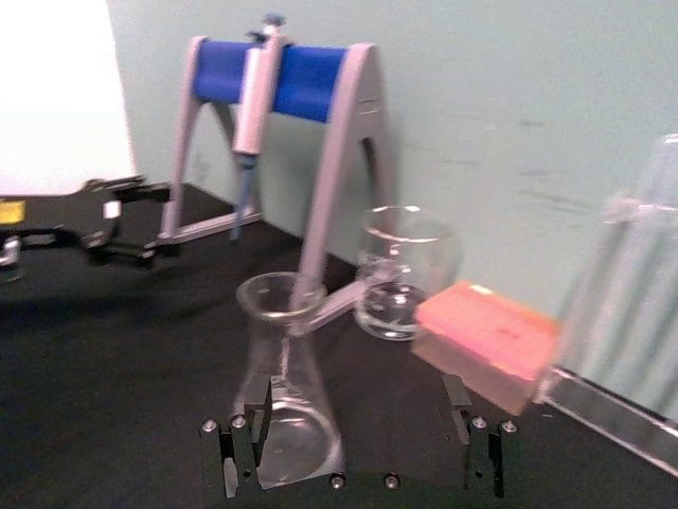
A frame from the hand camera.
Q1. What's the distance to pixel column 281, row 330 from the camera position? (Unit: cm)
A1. 22.2 centimetres

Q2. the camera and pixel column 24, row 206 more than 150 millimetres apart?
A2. yes

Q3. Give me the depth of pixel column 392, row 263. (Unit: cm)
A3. 39.4 centimetres

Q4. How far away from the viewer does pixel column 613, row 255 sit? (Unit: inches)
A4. 13.7 inches

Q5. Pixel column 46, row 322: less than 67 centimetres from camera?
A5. yes

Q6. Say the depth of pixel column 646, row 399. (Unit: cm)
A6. 36.0 centimetres

